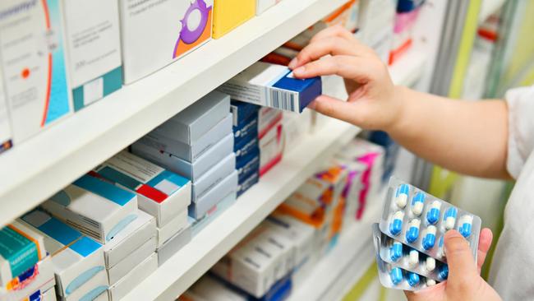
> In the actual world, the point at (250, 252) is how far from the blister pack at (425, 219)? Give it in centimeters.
About 30.1 centimeters.
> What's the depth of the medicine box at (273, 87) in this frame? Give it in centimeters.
About 88.1 centimeters.
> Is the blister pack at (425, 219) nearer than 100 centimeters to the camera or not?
Yes.
